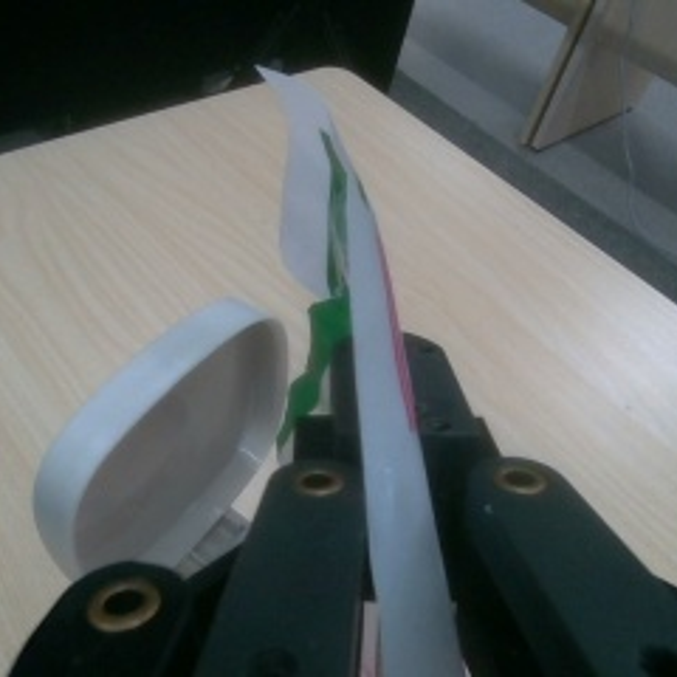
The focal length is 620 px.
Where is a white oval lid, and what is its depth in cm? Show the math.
Pixel: (162, 447)
Edge pixels: (60, 565), (276, 319)
Size in the image = √((276 − 60)² + (565 − 319)²) = 327 px
Actual size ≈ 6.9 cm
Depth = focal length × actual size ÷ size in the image = 620 × 6.9 ÷ 327 = 13.1 cm
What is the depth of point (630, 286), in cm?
43.8
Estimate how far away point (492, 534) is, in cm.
6.2
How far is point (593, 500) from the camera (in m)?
0.326
